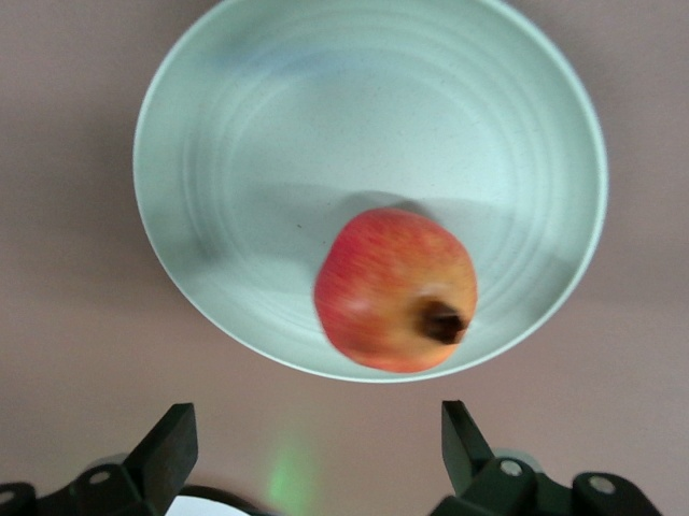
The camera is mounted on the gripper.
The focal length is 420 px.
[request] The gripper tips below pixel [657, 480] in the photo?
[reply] No.
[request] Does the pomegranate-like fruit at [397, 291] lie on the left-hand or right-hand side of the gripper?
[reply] To grasp the pomegranate-like fruit at [397, 291], the jaws have to slide right.
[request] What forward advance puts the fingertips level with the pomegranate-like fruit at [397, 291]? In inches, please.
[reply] Along the tool axis, the pomegranate-like fruit at [397, 291] sits beyond the tool tip by 0.6 in.
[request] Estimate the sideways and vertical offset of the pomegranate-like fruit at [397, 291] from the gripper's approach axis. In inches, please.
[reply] Aligning the claw with the pomegranate-like fruit at [397, 291] in the gripper's frame takes 1.3 in to the right and 1.8 in up.
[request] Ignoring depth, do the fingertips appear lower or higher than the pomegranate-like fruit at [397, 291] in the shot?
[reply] In the shot, the fingertips appear lower than the pomegranate-like fruit at [397, 291].
